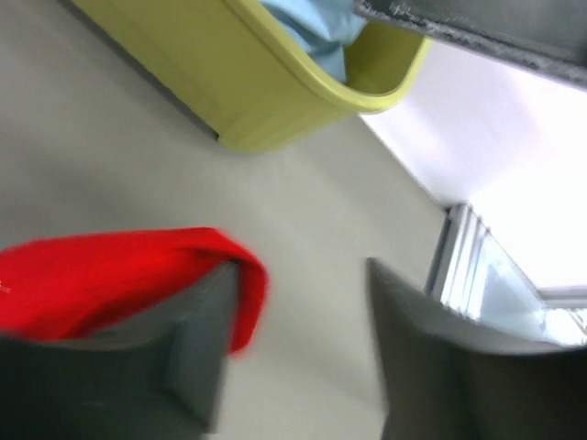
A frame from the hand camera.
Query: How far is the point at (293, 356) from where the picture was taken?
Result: approximately 36.1 cm
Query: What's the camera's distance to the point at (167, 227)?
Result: approximately 31.3 cm
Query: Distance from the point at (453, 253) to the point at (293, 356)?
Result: approximately 32.9 cm
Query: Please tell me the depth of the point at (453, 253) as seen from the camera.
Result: approximately 55.9 cm
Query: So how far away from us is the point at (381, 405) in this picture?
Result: approximately 41.7 cm
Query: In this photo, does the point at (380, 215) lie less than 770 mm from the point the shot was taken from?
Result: yes
